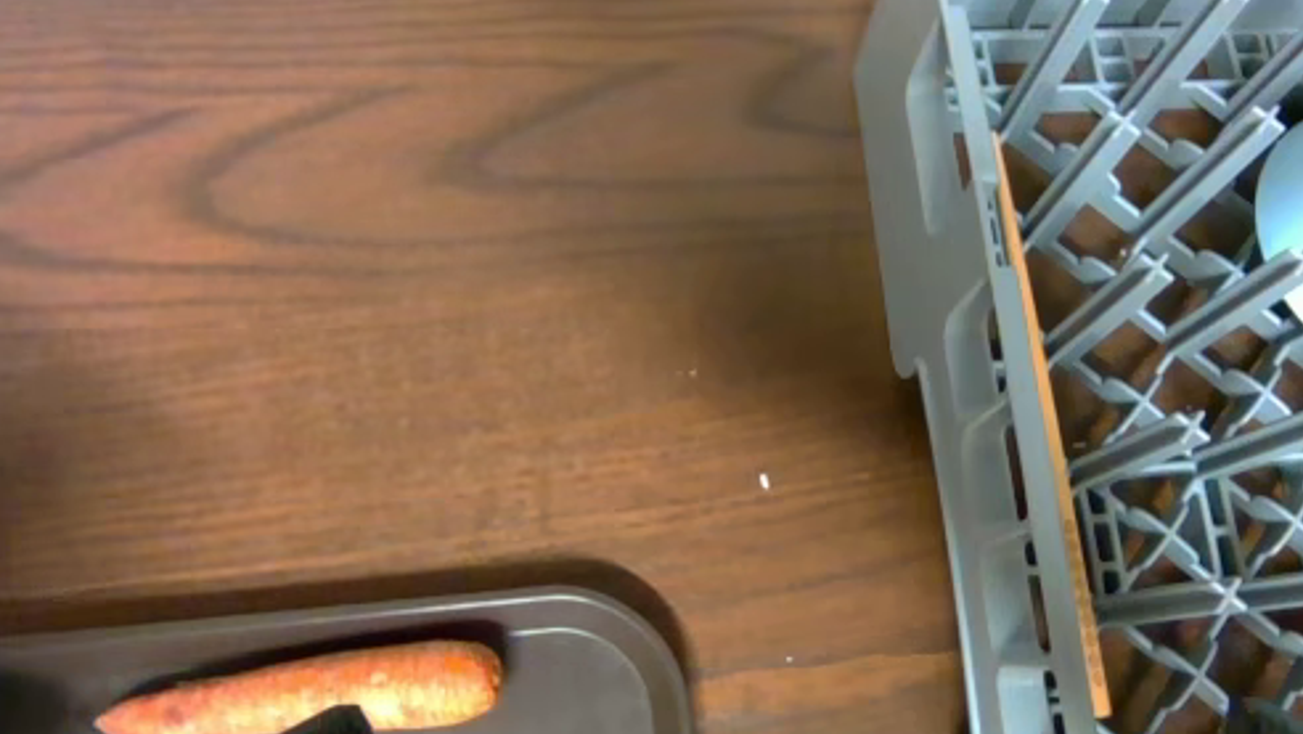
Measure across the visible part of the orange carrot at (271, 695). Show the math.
Physical size ~ 13.3 cm
Edges: (114, 707), (502, 679)
Size in pixels = sqrt((502 - 114)**2 + (707 - 679)**2) = 389 px
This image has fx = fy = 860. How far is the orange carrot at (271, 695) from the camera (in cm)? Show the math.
Distance from the camera = focal length * physical size / size in pixels = 860 * 13.3 / 389 = 29.4 cm
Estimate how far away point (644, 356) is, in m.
0.352
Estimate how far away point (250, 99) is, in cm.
36.2
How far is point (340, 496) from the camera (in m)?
0.327
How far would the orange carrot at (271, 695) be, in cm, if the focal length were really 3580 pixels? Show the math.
Distance from the camera = focal length * physical size / size in pixels = 3580 * 13.3 / 389 = 122.4 cm
